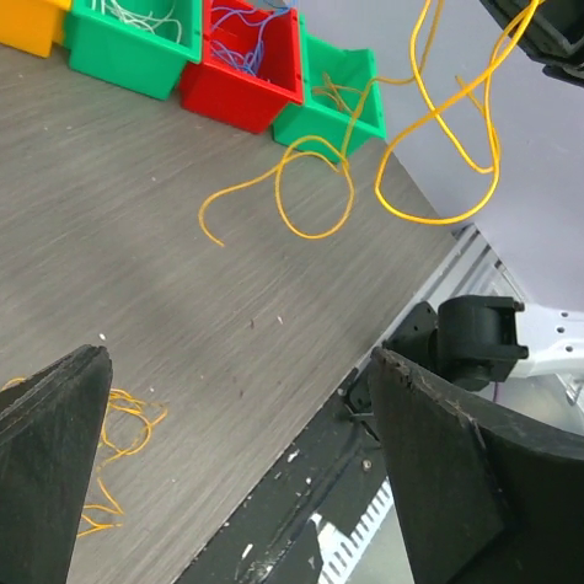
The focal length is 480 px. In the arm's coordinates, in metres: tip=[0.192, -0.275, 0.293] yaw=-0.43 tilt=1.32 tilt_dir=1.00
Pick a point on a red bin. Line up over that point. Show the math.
Red bin: at (239, 97)
Where the gripper would land: (71, 446)
Gap right in the image ≈ 0.112 m
Gap up in the image ≈ 0.360 m
Image right, in the arm's axes = (cos(yaw), sin(yaw)) = (cos(-0.43), sin(-0.43)) = (0.909, -0.417)
Image up, in the arm's axes = (-sin(yaw), cos(yaw)) = (0.417, 0.909)
Move = gap right × image right + gap up × image up = 0.112 × (0.909, -0.417) + 0.360 × (0.417, 0.909) = (0.252, 0.281) m
Target = tip + move = (0.192, -0.275) + (0.252, 0.281) = (0.444, 0.006) m
Distance to move = √(0.252² + 0.281²) = 0.377 m
Lined up to begin with (within 0.02 m)? 0.377 ≥ 0.02, so no
